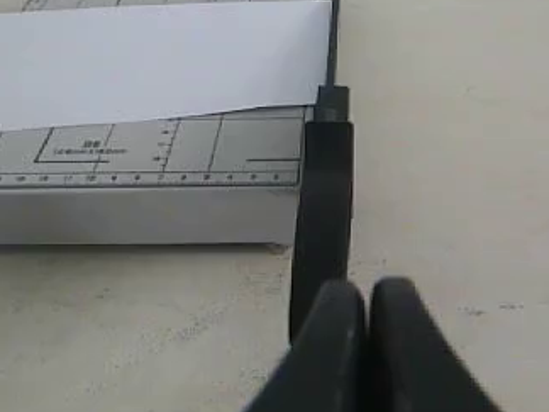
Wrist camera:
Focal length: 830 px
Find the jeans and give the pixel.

No jeans in view, so I can't say.

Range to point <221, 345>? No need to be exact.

Depth: 13 in.

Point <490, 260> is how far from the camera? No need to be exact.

Estimated at 14 in.

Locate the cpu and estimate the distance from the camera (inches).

I can't see the cpu here.

